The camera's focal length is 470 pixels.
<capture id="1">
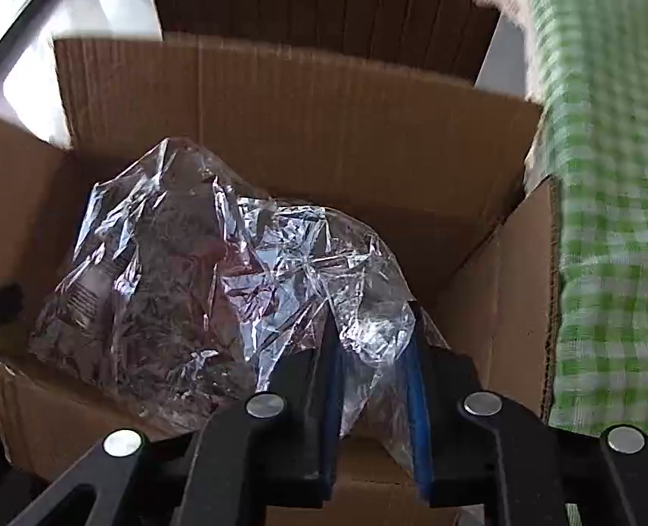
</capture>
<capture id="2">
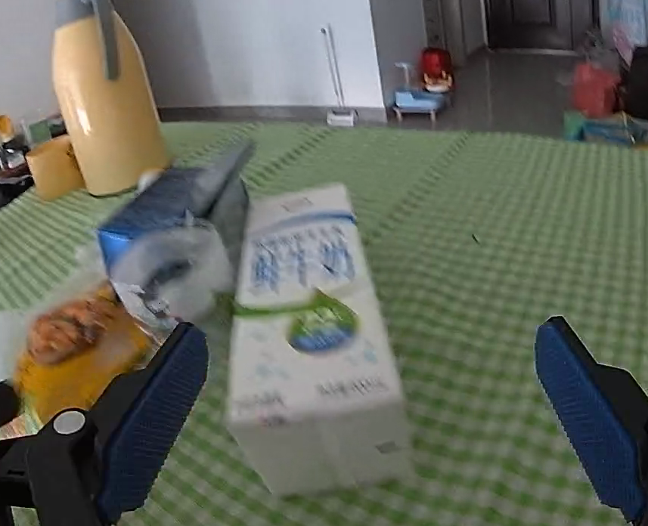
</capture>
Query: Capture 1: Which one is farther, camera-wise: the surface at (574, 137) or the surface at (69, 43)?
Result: The surface at (69, 43).
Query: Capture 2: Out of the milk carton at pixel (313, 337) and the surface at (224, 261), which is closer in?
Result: The milk carton at pixel (313, 337).
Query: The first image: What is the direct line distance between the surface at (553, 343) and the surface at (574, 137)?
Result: 9.8cm.
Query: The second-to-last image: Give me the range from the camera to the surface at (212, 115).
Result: 25.5cm.
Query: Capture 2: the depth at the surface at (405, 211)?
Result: 42.8cm.
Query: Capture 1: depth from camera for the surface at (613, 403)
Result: 15.2cm.
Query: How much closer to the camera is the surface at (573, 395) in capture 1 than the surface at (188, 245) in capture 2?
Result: 11.6cm.
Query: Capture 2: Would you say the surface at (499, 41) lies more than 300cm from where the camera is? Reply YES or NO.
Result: YES.
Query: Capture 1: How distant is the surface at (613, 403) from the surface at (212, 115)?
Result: 24.9cm.
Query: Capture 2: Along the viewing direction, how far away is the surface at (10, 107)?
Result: 212.8cm.
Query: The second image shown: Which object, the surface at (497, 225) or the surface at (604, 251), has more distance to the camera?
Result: The surface at (497, 225).
